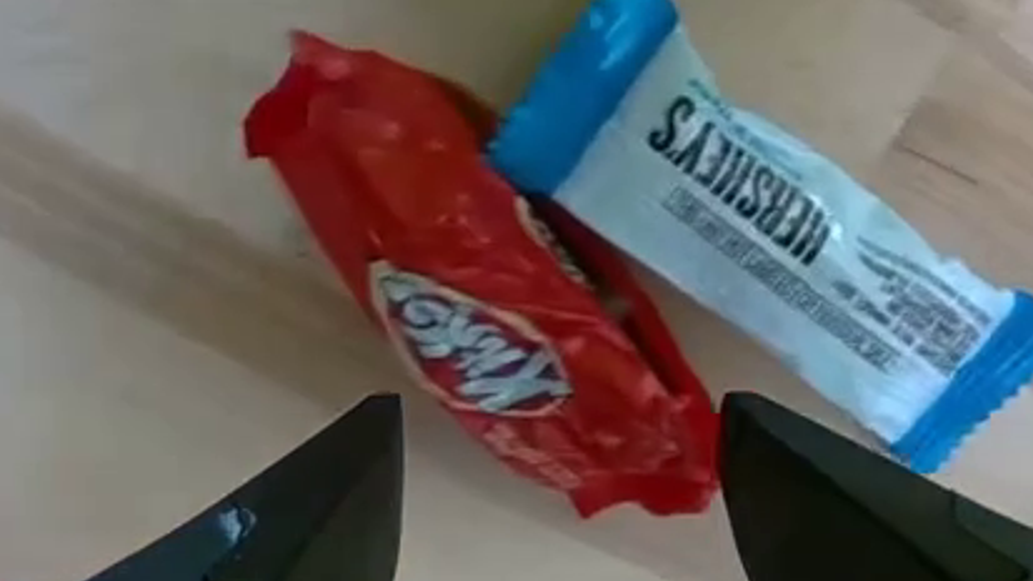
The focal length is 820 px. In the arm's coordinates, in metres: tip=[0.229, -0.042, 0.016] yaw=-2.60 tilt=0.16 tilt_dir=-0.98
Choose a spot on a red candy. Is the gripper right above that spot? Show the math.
Red candy: at (498, 341)
Where the gripper would land: (578, 414)
Offset right in the image ≈ -0.011 m
Offset up in the image ≈ 0.010 m
Image right, in the arm's axes = (cos(yaw), sin(yaw)) = (cos(-2.60), sin(-2.60)) = (-0.857, -0.516)
Image up, in the arm's axes = (-sin(yaw), cos(yaw)) = (0.516, -0.857)
Move = offset right × image right + offset up × image up = -0.011 × (-0.857, -0.516) + 0.010 × (0.516, -0.857) = (0.015, -0.003) m
Target = tip + move = (0.229, -0.042) + (0.015, -0.003) = (0.244, -0.045) m
Distance to move = √(0.015² + (-0.003)²) = 0.015 m
Lined up (within 0.02 m)? 0.015 < 0.02, so yes
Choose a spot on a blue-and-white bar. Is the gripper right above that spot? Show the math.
Blue-and-white bar: at (774, 206)
Where the gripper would land: (578, 414)
Offset right in the image ≈ 0.029 m
Offset up in the image ≈ 0.029 m
Image right, in the arm's axes = (cos(yaw), sin(yaw)) = (cos(-2.60), sin(-2.60)) = (-0.857, -0.516)
Image up, in the arm's axes = (-sin(yaw), cos(yaw)) = (0.516, -0.857)
Move = offset right × image right + offset up × image up = 0.029 × (-0.857, -0.516) + 0.029 × (0.516, -0.857) = (-0.010, -0.040) m
Target = tip + move = (0.229, -0.042) + (-0.010, -0.040) = (0.219, -0.082) m
Distance to move = √((-0.010)² + (-0.040)²) = 0.041 m
Lined up (within 0.02 m)? 0.041 ≥ 0.02, so no
